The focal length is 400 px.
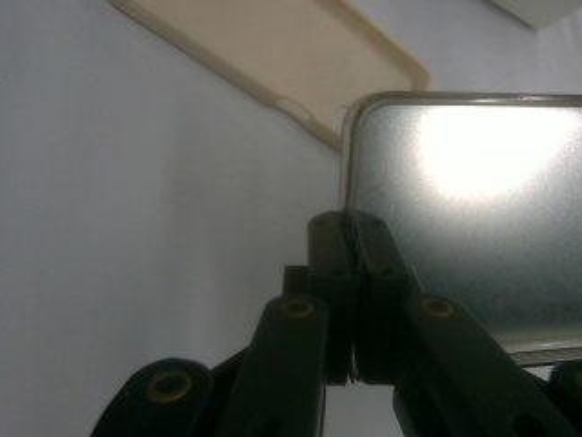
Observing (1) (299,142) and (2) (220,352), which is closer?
(2) (220,352)

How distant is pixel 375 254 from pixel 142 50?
0.482 ft

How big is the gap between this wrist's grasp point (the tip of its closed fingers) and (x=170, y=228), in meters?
0.079

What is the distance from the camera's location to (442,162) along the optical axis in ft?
0.301

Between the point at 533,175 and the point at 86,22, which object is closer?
the point at 533,175

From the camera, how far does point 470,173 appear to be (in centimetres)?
9.3

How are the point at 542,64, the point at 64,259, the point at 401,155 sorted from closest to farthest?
the point at 401,155
the point at 64,259
the point at 542,64

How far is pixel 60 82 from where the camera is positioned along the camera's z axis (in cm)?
15.5

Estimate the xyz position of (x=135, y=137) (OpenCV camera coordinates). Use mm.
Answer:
(-63, -33, 163)

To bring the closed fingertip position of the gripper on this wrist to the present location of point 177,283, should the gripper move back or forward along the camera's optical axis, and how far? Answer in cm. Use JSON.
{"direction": "forward", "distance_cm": 4.6}

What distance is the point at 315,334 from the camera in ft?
0.204

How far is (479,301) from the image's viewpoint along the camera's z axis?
0.347 ft

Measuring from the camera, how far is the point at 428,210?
0.096 meters

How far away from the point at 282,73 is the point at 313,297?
0.157 metres

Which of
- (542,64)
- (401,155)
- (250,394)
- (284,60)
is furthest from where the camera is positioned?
(542,64)

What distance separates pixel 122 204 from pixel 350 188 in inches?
3.92

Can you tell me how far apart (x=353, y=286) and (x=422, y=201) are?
0.034m

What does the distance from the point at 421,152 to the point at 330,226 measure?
0.027m

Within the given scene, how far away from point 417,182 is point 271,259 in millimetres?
95

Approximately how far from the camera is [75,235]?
0.146 metres

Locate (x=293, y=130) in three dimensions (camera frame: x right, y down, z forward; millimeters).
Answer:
(2, -44, 197)

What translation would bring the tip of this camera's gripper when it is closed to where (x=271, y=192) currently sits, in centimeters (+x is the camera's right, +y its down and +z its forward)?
(-2.2, -1.9, 7.2)

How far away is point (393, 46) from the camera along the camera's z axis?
233mm

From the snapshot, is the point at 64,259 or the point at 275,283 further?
the point at 275,283

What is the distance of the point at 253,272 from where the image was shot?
0.172 m

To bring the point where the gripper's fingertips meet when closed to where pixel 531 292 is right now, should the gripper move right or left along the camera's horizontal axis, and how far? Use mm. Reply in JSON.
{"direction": "right", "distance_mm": 52}

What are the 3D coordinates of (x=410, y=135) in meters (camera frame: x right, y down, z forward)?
(0.027, -0.019, 0.089)
